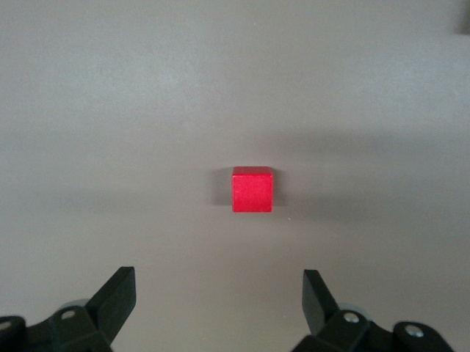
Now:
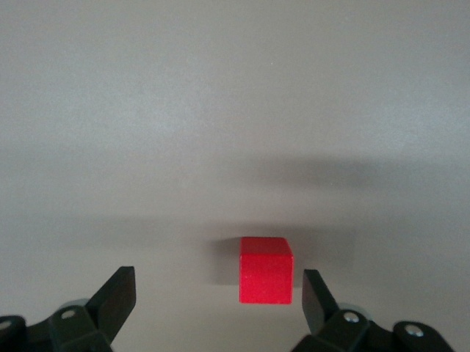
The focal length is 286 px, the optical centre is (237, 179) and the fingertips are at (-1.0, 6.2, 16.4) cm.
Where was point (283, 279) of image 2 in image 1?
[265, 192]
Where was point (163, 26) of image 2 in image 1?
out of view
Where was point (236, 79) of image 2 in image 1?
[227, 38]
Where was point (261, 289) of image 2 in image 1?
[248, 200]
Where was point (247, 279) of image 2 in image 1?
[238, 193]
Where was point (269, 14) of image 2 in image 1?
out of view
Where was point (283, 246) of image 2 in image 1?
[265, 170]
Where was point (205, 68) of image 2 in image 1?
[201, 29]
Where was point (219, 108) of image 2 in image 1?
[213, 62]
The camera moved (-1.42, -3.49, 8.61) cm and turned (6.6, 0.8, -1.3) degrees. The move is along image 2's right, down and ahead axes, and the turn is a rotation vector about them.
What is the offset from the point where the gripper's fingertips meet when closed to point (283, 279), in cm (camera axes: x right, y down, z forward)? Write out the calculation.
In image 1: (265, 192)
Lens distortion: small
Corrected for the turn = (265, 192) rotated by (-6.6, -0.8, 1.3) degrees = (261, 226)
Shift in y = 226 - 279 = -53 px
Pixels from centre = 226 - 179 = 47 px
Depth = (focal length * move down - pixels from centre * move ahead) / shift = (286 * (-3.49) - 47 * 8.61) / (-53) = (-998.14 - 404.67) / (-53) = -1402.81 / (-53) = 26.5 cm
Right of the camera = (x - centre x) * depth / focal length = (283 - 237) * 26.5 / 286 = 4.3 cm
Down from the camera = (y - centre y) * depth / focal length = (279 - 179) * 26.5 / 286 = 9.3 cm
From the fingertips = (right, down, depth) - fingertips = (4.3, 9.3, 26.5) - (-1.0, 6.2, 16.4) = (5.3, 3.1, 10.1) cm
Between the fingers? no
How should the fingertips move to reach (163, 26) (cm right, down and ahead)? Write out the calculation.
In image 1: out of view, so can't triangulate
Depth ~ 28.3 cm
Right of the camera ~ -7.4 cm
Down from the camera ~ -15.3 cm
From the fingertips = (right, down, depth) - fingertips = (-7.4, -15.3, 28.3) - (-1.0, 6.2, 16.4) = (-6.4, -21.5, 11.9) cm
Between the fingers? no
